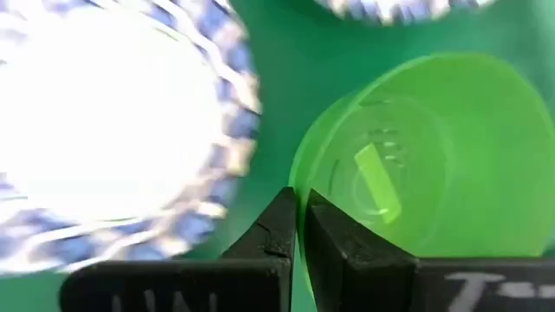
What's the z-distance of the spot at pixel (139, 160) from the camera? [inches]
Approximately 7.2 inches.
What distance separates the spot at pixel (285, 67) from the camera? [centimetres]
Approximately 19.5 centimetres.
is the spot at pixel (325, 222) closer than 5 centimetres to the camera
No.
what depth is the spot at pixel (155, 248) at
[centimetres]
Approximately 14.7 centimetres.
